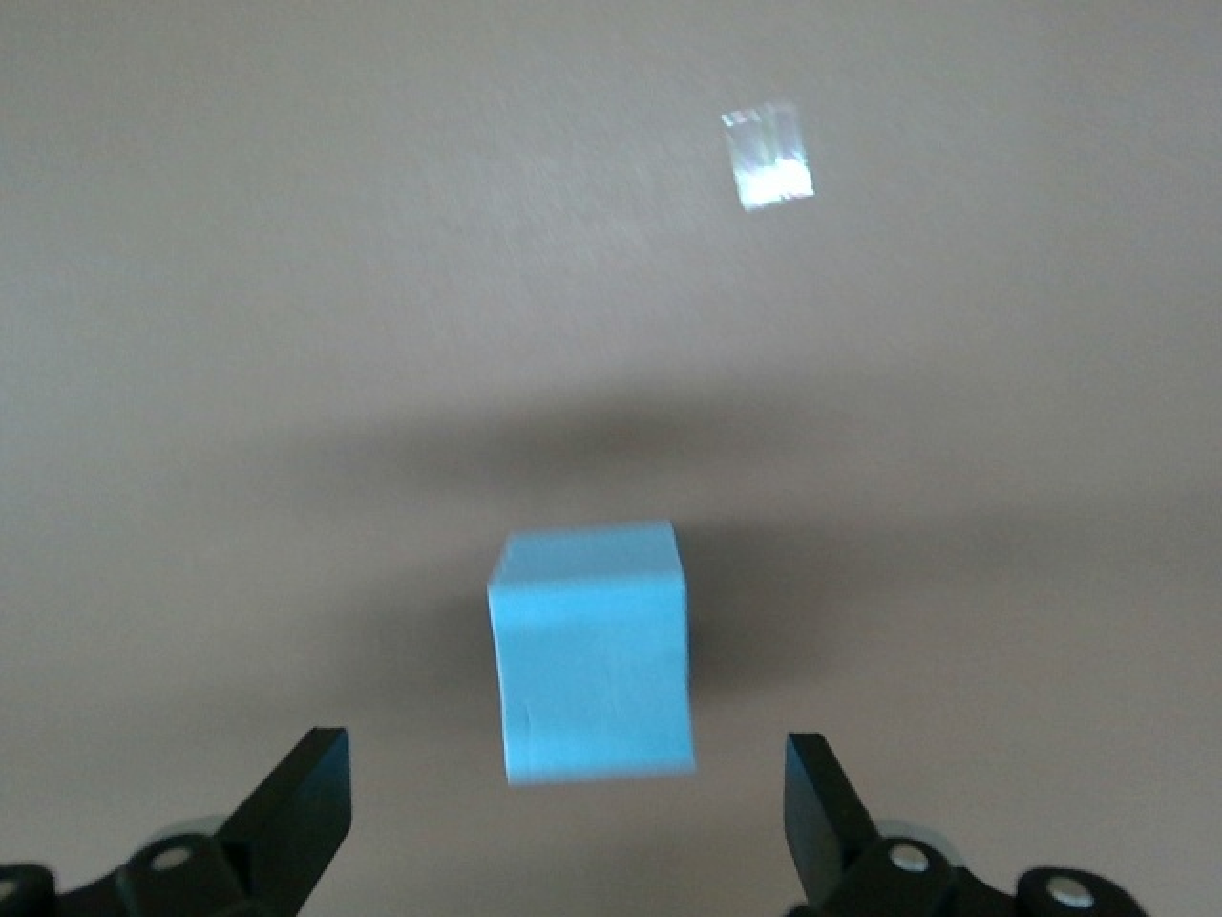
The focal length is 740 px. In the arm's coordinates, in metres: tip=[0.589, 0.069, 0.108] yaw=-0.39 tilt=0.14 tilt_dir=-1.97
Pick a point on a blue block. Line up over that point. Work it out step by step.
Blue block: pixel (587, 602)
Spot straight below the gripper: (579, 658)
Gap right in the image ≈ 0.002 m
Gap up in the image ≈ 0.016 m
Image right, in the arm's axes = (cos(yaw), sin(yaw)) = (cos(-0.39), sin(-0.39)) = (0.925, -0.380)
Image up, in the arm's axes = (-sin(yaw), cos(yaw)) = (0.380, 0.925)
Move = gap right × image right + gap up × image up = 0.002 × (0.925, -0.380) + 0.016 × (0.380, 0.925) = (0.008, 0.014) m
New position = tip + move = (0.589, 0.069) + (0.008, 0.014) = (0.597, 0.083) m
Distance to move = √(0.008² + 0.014²) = 0.016 m
Already lined up (within 0.02 m)? 0.016 < 0.02, so yes
